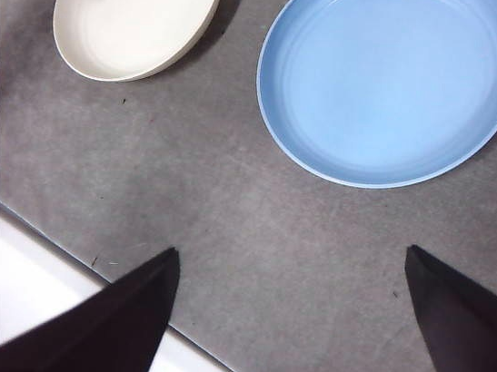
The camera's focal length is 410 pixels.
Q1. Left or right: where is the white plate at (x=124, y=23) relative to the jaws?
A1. left

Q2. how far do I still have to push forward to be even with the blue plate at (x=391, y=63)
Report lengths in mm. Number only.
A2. 239

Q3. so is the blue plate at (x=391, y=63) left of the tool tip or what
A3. no

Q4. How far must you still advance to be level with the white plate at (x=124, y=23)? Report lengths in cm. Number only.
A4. 35.2

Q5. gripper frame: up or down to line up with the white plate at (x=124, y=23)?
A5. up

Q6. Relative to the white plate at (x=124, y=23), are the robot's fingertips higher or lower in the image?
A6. lower

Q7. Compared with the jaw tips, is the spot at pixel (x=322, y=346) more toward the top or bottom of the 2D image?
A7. bottom

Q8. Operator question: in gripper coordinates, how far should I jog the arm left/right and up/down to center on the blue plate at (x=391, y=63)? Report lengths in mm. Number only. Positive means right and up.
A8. (80, 26)

